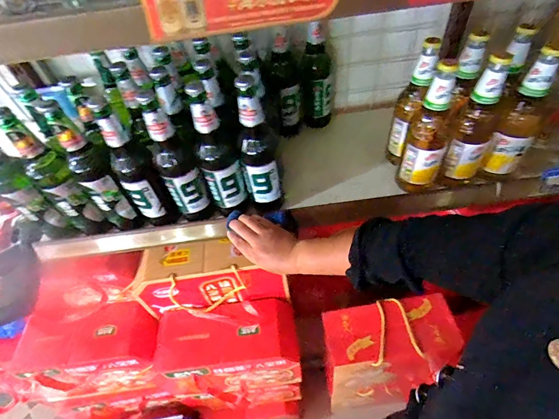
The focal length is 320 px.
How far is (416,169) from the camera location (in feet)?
1.83

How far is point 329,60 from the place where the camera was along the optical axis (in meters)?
0.69

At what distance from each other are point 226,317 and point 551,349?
2.148 feet

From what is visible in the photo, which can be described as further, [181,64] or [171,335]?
[171,335]

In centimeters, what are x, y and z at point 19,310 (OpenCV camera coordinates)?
(-53.2, 20.6, 65.0)

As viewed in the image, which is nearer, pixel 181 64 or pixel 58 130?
pixel 58 130

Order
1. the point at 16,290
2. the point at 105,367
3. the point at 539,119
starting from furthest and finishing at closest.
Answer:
the point at 105,367, the point at 16,290, the point at 539,119

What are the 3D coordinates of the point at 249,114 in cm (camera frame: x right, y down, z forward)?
(-4.4, -14.0, 46.8)

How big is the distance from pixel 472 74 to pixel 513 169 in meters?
0.19

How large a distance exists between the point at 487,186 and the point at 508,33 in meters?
0.25

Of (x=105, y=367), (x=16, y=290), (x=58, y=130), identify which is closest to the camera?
(x=58, y=130)

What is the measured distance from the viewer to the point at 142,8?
32.7cm

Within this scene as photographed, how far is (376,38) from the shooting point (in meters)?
0.67

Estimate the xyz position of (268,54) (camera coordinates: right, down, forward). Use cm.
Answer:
(-2.2, -31.0, 63.5)

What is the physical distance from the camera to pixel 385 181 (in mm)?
652

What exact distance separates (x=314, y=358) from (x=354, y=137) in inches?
32.37

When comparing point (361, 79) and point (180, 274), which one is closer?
point (180, 274)

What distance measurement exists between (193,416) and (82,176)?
0.86 meters

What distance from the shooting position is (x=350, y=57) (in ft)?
2.35

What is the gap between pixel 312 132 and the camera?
2.513 feet

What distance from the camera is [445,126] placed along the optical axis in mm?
505

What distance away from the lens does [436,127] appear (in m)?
0.49

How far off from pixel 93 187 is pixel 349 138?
0.55m
